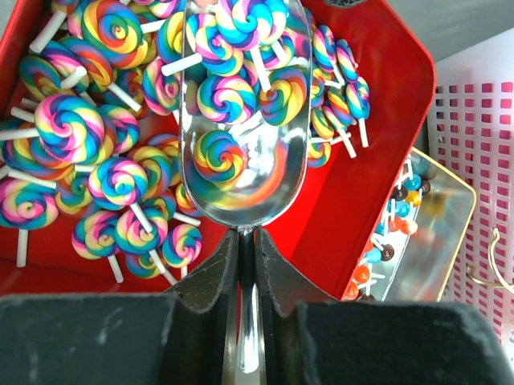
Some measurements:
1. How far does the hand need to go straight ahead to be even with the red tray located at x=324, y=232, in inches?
1.5 in
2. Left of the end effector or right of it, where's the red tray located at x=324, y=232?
right
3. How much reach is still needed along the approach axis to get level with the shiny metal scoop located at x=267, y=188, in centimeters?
1.2 cm
